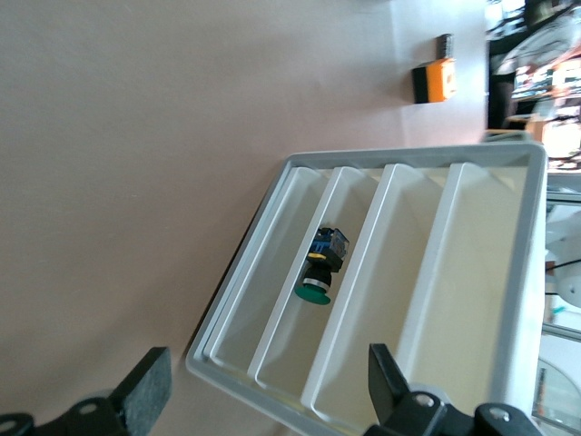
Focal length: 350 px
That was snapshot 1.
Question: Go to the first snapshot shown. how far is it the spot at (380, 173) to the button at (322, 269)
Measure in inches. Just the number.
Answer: 5.0

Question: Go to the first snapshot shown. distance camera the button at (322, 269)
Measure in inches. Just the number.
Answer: 14.5

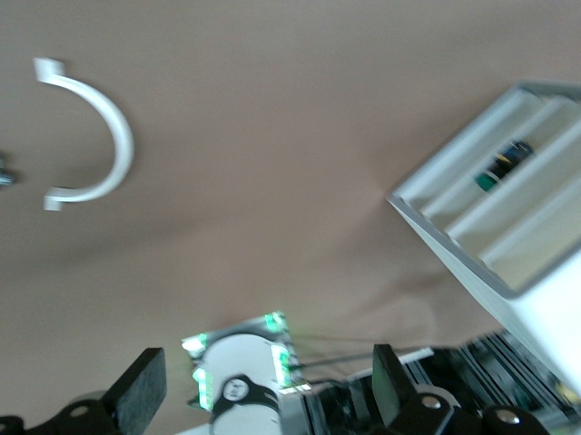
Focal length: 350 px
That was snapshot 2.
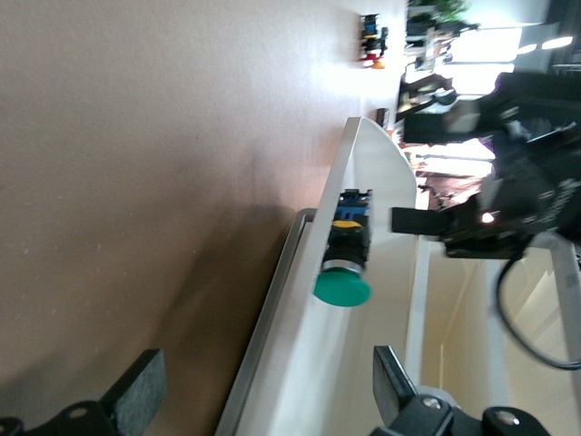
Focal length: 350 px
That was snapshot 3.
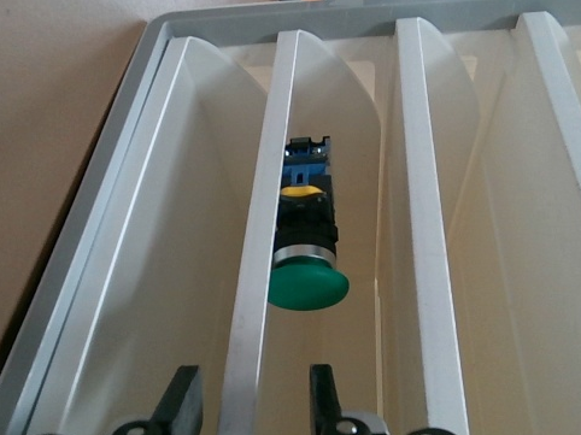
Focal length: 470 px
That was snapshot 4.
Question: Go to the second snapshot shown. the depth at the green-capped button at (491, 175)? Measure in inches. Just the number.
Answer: 19.6

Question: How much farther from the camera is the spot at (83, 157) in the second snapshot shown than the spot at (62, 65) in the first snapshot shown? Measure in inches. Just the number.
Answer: 8.3

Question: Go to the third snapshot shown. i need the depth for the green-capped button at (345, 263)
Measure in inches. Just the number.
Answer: 8.6

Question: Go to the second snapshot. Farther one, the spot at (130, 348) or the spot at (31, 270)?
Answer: spot at (130, 348)

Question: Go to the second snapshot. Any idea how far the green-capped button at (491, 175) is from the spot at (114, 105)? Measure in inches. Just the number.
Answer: 20.4

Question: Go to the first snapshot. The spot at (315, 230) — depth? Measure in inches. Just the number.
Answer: 14.9

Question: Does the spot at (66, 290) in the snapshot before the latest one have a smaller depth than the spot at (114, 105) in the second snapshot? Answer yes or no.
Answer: Yes.

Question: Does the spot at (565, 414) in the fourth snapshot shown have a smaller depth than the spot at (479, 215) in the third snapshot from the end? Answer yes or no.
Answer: Yes.

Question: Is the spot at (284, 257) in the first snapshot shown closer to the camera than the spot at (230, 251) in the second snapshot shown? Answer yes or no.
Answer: Yes.

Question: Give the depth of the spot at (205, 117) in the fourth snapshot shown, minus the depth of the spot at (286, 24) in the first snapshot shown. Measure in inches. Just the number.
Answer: -5.6

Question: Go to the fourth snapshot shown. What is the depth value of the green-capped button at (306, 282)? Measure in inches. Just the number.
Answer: 7.5

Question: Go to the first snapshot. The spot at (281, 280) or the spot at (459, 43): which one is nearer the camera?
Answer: spot at (281, 280)

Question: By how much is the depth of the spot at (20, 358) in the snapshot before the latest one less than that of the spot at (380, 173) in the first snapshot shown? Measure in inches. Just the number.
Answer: 10.2

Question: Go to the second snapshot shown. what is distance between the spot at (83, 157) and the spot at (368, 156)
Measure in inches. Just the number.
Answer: 16.4

